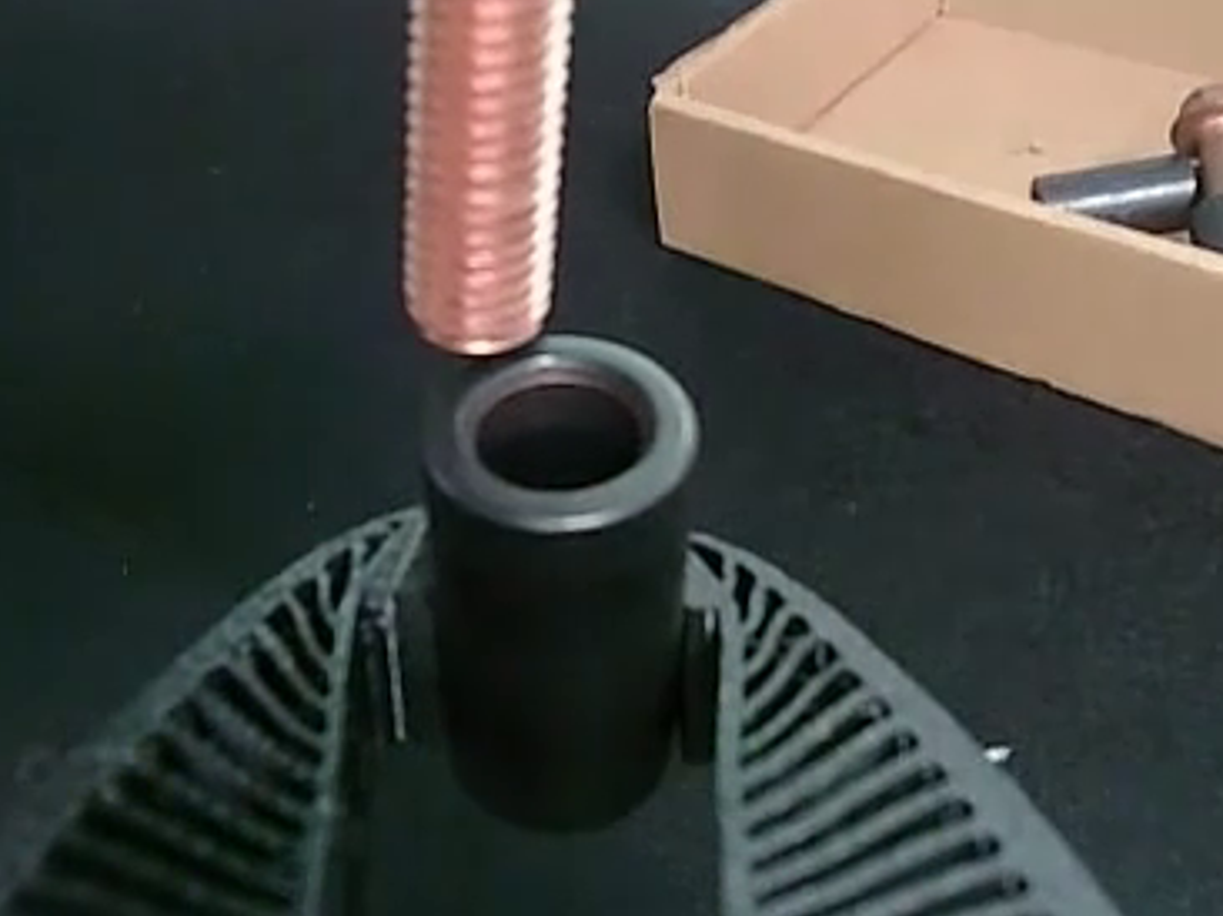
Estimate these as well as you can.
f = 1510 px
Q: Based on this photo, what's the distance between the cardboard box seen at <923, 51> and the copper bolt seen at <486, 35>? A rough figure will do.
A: 374 mm
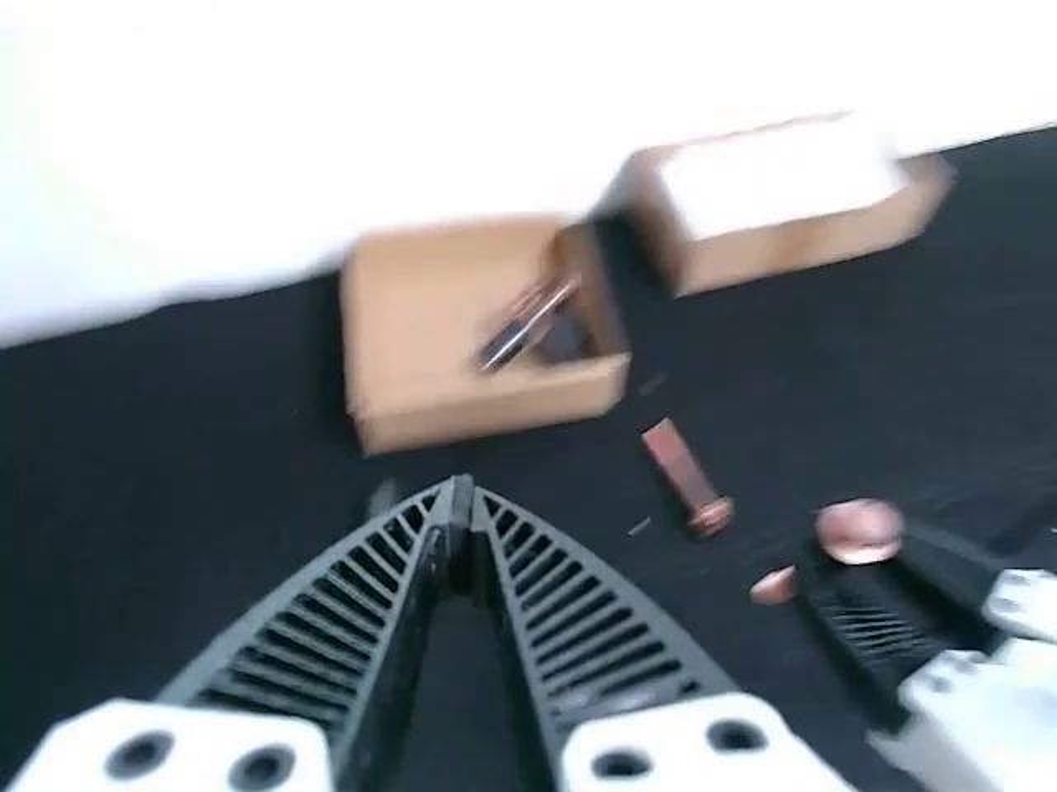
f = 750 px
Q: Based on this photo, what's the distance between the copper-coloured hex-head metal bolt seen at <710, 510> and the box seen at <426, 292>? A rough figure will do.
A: 244 mm
